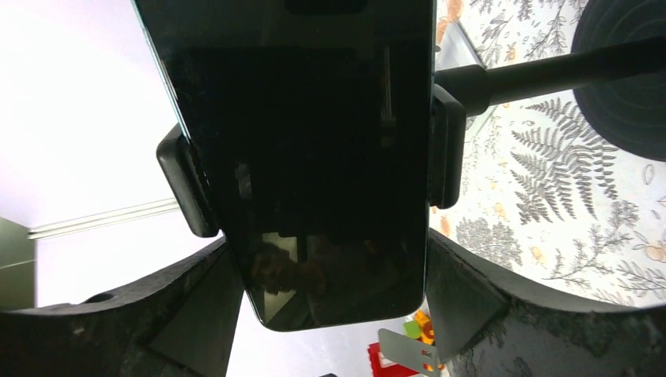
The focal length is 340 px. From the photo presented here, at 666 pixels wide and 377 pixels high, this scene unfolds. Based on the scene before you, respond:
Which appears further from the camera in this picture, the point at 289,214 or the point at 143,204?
the point at 143,204

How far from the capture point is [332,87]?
8.4 centimetres

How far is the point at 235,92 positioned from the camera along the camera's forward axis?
83 millimetres

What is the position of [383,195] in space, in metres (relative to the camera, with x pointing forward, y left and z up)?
(0.102, -0.014, -0.001)

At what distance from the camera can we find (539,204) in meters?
0.29

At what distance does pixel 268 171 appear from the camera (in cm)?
9.5

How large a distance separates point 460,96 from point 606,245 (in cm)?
18.5

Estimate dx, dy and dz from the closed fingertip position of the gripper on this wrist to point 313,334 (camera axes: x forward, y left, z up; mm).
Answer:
(758, 60, -362)

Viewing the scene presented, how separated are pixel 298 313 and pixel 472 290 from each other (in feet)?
0.23

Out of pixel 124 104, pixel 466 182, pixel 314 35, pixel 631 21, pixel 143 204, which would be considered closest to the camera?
pixel 314 35

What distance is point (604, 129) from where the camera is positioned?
0.670ft

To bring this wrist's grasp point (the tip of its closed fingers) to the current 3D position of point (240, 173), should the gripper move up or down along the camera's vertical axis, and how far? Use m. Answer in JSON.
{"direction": "up", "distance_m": 0.023}

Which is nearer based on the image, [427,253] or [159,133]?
[427,253]

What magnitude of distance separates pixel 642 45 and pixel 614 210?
0.11m

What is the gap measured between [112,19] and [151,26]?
0.54 meters

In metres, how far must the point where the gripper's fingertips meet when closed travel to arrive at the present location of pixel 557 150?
0.21

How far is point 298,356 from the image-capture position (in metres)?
0.89

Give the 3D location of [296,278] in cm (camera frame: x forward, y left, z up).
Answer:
(11.9, 1.4, -3.0)

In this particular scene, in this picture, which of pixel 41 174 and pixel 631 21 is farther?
pixel 41 174

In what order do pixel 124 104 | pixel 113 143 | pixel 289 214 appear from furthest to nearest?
pixel 113 143, pixel 124 104, pixel 289 214

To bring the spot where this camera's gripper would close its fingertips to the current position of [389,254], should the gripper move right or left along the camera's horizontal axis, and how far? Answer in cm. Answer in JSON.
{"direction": "right", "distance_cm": 1.9}

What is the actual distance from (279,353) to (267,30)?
94.0 cm

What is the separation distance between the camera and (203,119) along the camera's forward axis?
8.6 centimetres

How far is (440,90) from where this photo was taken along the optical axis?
97mm

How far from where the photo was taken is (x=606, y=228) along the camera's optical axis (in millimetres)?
234

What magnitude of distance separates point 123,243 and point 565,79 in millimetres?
1048

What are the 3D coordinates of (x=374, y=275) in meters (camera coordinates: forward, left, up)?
(0.120, -0.013, -0.029)
